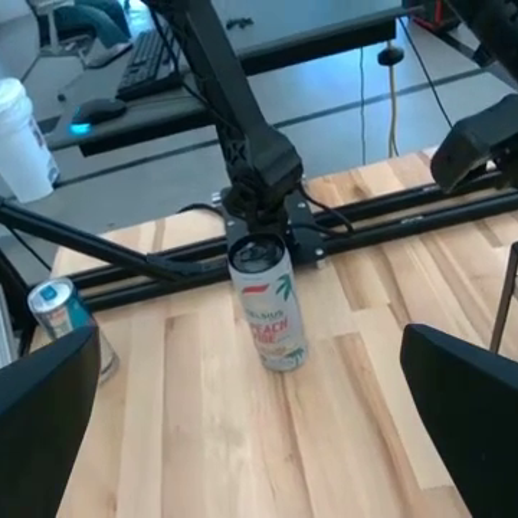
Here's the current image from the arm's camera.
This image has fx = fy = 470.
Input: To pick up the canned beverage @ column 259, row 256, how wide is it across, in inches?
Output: approximately 2.0 in
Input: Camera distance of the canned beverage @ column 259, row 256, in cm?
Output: approximately 42.5 cm
